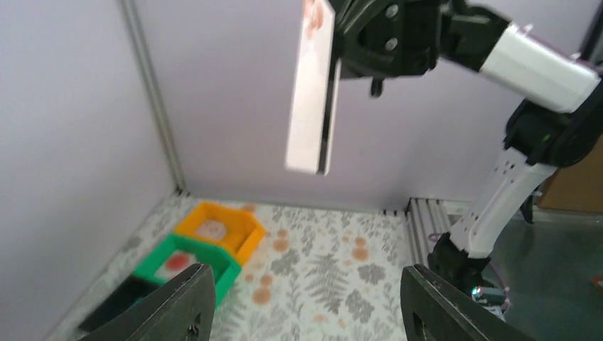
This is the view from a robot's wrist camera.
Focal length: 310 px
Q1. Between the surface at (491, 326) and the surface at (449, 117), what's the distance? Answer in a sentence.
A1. They're about 31.2 in apart.

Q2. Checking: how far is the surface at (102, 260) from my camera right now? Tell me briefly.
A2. 28.0 in, roughly.

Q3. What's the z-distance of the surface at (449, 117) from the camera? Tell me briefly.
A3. Close to 29.9 in.

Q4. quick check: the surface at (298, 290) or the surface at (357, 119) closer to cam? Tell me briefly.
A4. The surface at (298, 290), by the look of it.

